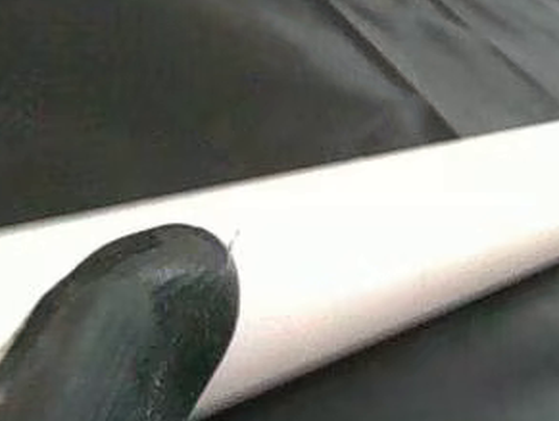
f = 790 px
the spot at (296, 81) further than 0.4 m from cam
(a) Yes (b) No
(b) No
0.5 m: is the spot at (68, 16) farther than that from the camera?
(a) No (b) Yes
(a) No
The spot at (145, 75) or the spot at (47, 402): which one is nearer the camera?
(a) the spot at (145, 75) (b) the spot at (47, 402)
(b) the spot at (47, 402)
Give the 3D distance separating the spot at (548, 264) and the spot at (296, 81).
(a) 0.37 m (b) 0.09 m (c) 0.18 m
(b) 0.09 m
